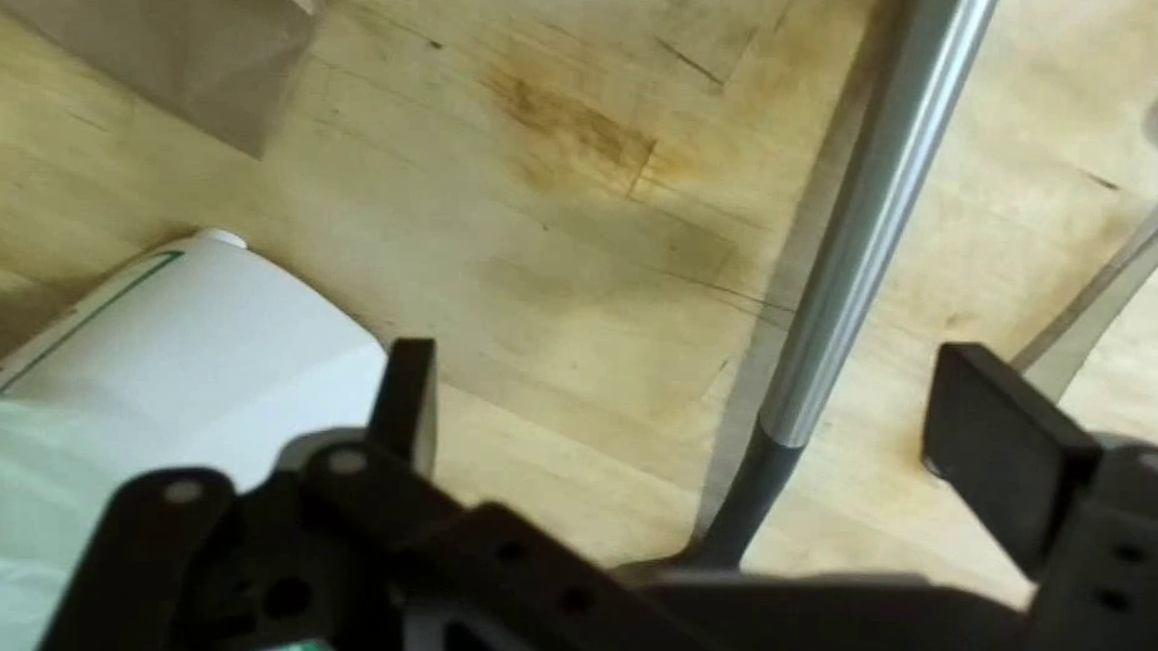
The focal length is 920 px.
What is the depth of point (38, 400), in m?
0.27
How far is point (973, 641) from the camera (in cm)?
8.7
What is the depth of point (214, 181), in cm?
35.3
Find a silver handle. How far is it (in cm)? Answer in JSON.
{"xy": [862, 234], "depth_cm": 27.0}
